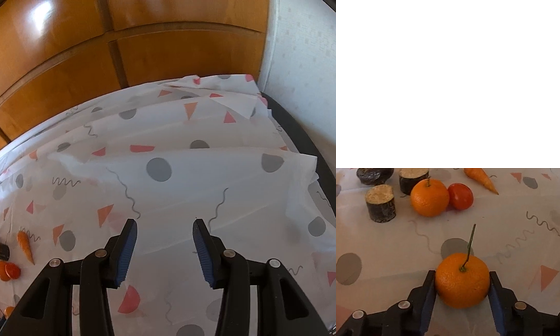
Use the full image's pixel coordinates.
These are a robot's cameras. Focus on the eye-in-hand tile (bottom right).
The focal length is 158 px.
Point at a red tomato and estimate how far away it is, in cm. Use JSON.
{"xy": [461, 196], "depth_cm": 15.9}
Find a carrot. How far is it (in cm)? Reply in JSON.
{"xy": [480, 176], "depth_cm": 20.4}
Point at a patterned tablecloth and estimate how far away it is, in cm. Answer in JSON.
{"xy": [514, 222], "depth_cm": 18.1}
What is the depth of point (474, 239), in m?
0.16
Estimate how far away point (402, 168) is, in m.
0.16
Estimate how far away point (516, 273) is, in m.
0.14
